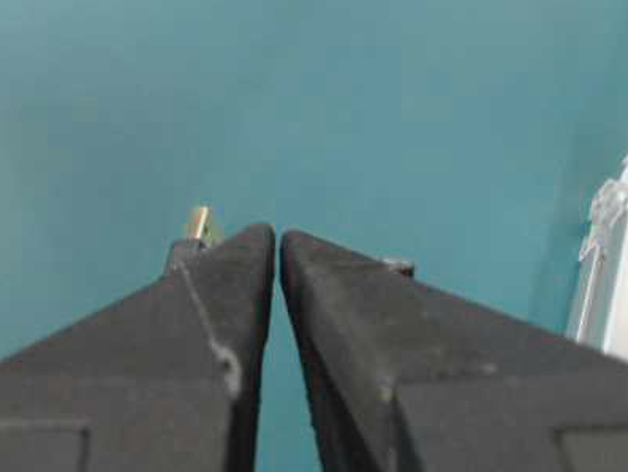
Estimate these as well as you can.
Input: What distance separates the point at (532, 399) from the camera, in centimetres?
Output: 7.5 cm
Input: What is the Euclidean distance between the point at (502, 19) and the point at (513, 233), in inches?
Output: 4.0 in
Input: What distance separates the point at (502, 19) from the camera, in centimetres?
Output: 37.4 cm
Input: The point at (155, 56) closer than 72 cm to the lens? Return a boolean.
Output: true
